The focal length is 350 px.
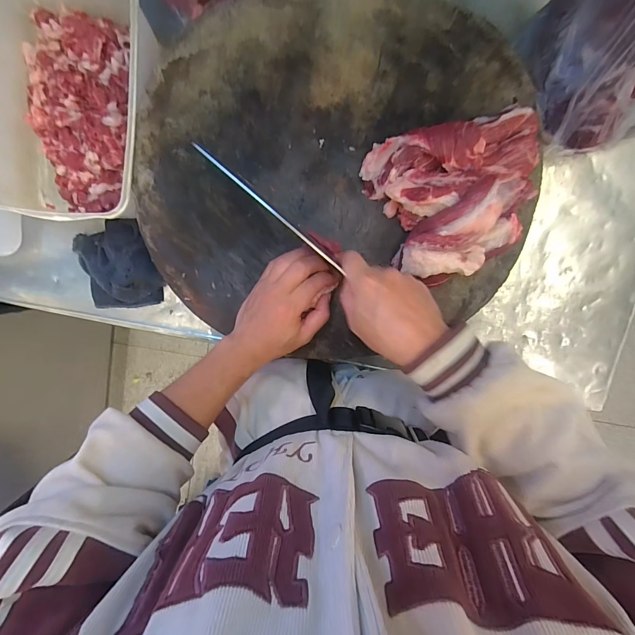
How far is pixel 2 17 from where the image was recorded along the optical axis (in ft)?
1.350

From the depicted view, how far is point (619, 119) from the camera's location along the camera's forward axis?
1.146ft

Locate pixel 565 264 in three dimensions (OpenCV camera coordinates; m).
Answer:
(0.363, -0.077, 0.517)

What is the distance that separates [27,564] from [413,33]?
22.67 inches

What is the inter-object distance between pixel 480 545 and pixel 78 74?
623 millimetres

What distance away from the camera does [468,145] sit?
362 millimetres

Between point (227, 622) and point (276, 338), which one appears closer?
point (227, 622)

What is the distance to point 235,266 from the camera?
43.1 cm

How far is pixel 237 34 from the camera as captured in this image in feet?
1.276

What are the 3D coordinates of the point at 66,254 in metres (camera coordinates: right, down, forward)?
(-0.360, -0.090, 0.507)

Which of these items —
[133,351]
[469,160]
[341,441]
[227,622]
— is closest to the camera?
[227,622]

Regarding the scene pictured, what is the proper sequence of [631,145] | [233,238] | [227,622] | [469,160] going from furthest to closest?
[631,145] > [233,238] > [469,160] > [227,622]

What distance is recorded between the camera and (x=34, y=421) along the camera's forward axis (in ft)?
2.670

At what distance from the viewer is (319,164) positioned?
0.410 m

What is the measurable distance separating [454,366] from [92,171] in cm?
48.7

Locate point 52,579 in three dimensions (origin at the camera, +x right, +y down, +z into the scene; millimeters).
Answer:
(-170, 168, 227)

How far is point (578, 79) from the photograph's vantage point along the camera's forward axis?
1.206 ft

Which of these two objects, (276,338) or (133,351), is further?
(133,351)

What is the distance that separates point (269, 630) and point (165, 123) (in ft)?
1.537

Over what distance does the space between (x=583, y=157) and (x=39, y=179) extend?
2.432ft

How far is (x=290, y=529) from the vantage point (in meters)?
0.243

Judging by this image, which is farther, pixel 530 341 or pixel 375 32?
pixel 530 341

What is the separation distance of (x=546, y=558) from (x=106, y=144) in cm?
58.0
